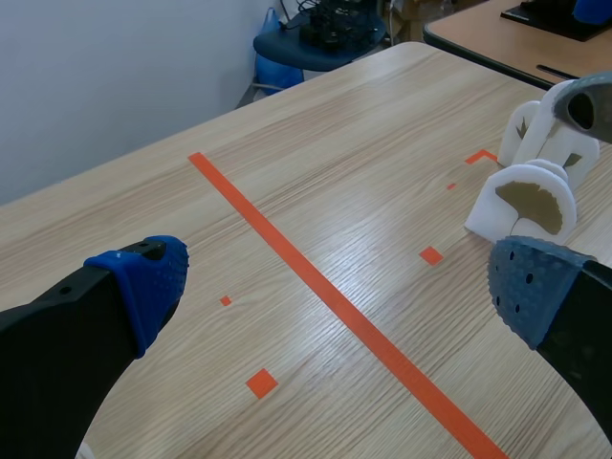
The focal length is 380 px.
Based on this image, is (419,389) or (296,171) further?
(296,171)

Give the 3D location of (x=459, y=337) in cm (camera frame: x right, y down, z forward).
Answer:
(13.7, 9.1, 34.0)

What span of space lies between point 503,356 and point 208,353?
0.260 meters

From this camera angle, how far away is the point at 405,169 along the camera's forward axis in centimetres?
49.4

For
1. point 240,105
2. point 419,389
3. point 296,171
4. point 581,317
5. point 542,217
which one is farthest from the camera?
point 240,105

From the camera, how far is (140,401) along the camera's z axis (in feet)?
1.012

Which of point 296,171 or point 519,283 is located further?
point 296,171

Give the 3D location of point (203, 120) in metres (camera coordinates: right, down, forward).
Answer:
(-0.420, -0.462, 1.485)

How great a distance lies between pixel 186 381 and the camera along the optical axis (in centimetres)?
31.9

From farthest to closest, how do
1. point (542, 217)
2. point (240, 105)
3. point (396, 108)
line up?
1. point (240, 105)
2. point (396, 108)
3. point (542, 217)

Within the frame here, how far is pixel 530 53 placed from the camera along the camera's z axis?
70.6cm

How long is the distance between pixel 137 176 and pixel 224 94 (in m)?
1.207

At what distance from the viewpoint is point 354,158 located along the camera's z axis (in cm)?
51.1

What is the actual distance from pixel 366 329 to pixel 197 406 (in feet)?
0.523

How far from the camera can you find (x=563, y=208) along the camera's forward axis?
344 millimetres

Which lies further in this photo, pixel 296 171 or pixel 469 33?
pixel 469 33

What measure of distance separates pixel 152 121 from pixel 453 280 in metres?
1.132

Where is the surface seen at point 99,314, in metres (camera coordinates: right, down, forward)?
(-0.045, 0.017, 0.081)

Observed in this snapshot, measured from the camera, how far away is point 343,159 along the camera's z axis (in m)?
0.510

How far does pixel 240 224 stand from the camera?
0.436 m

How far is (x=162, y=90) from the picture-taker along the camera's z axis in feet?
3.984

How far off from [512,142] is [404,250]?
0.693 ft
